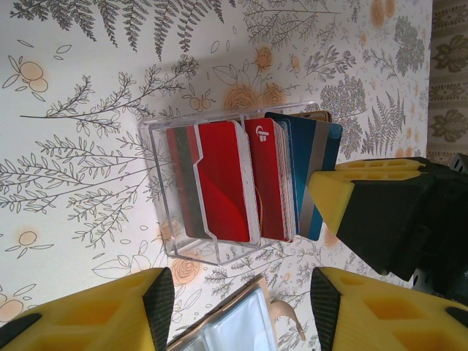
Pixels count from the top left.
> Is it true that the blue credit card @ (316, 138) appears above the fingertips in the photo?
Yes.
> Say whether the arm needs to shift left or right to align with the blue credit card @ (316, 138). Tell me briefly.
Going by the photo, right.
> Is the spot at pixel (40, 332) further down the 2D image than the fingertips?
Yes.
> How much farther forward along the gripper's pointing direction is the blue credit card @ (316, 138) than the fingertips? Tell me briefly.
The blue credit card @ (316, 138) is 10.6cm ahead.
